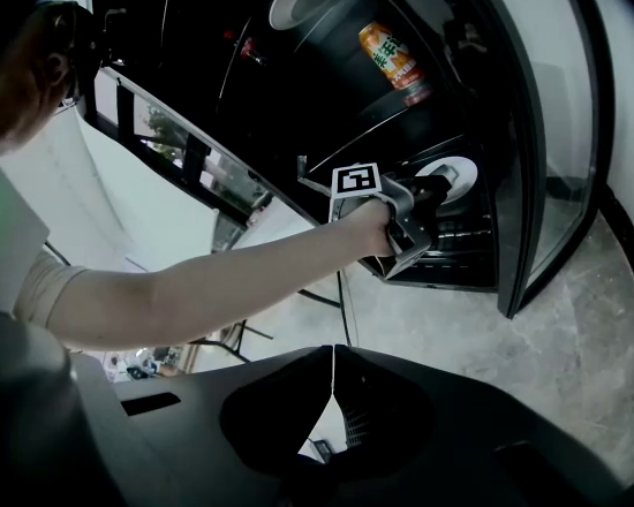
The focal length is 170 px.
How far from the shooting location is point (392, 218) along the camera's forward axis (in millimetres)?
204

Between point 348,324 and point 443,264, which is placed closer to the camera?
point 443,264

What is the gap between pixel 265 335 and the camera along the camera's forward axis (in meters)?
1.093

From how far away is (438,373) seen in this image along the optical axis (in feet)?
0.175

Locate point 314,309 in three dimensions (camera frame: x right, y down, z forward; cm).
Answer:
(-1.7, 28.1, 85.0)

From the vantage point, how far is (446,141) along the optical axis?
344mm

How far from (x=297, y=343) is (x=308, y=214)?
70.0cm

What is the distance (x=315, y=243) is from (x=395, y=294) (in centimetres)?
46.7

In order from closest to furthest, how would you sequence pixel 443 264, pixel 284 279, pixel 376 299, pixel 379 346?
1. pixel 284 279
2. pixel 443 264
3. pixel 379 346
4. pixel 376 299

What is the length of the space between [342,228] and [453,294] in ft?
1.390

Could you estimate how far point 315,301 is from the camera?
34.31 inches

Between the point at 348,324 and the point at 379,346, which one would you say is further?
the point at 348,324

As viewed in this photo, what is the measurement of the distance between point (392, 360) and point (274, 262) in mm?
142

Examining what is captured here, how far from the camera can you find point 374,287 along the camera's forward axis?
63.2 centimetres

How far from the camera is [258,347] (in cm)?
112.1

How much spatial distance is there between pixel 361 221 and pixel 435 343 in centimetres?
41.9

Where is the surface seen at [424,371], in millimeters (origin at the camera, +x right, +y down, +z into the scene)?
(45, 50, 57)

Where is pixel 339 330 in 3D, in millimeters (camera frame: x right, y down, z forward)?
(88, 311, 662)

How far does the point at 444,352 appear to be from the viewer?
342 millimetres

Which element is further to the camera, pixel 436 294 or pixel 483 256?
pixel 436 294

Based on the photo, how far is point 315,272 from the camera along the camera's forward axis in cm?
19.1

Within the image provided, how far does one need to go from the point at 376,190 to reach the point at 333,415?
2.285 feet

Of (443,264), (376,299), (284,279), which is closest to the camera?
(284,279)
